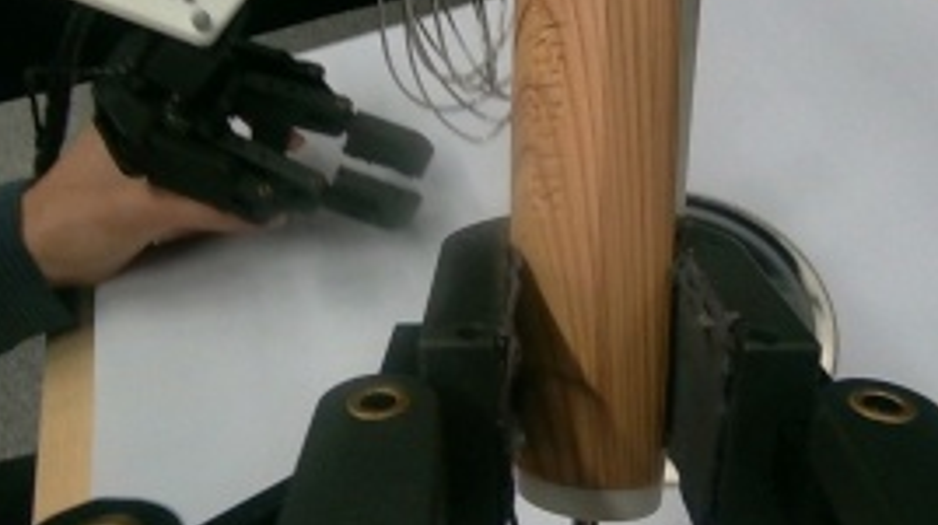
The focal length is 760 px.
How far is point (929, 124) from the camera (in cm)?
38.1
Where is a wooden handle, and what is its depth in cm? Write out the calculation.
Pixel: (596, 68)
Edges: (514, 174), (672, 177)
Size in the image = sqrt((672 - 514)^2 + (177 - 174)^2) = 158 px
Physical size: about 2.0 cm
Depth = focal length * physical size / size in the image = 760 * 2.0 / 158 = 9.6 cm
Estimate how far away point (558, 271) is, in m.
0.093
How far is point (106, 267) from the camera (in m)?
0.366
